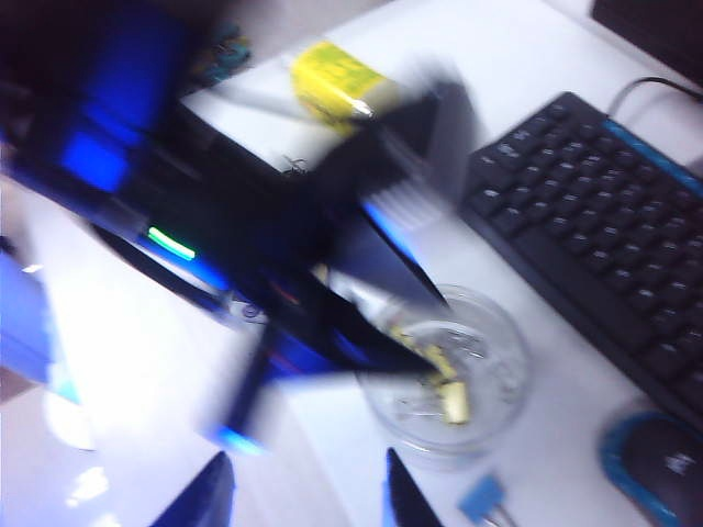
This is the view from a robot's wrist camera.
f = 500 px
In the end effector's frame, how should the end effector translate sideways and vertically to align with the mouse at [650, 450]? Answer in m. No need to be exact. Right 0.17 m, down 0.15 m.
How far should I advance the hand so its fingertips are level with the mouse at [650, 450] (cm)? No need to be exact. About 12 cm.
